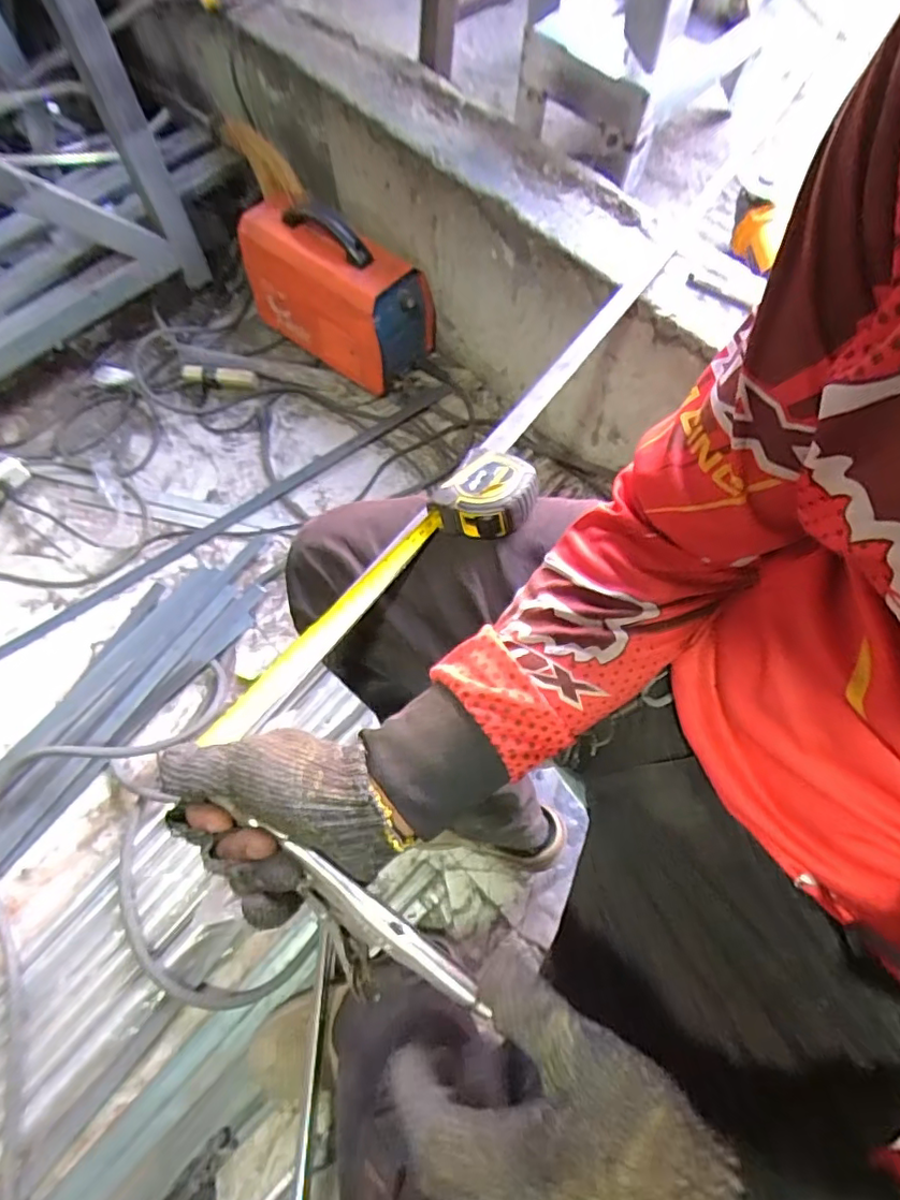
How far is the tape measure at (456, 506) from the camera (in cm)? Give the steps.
Endpoints: (198, 740), (537, 478)
Actual size: about 30.1 cm
Apparent size = sqrt((537 - 198)^2 + (740 - 478)^2) = 428 px
Focal length: about 610 px
Depth = focal length * actual size / apparent size = 610 * 30.1 / 428 = 42.9 cm
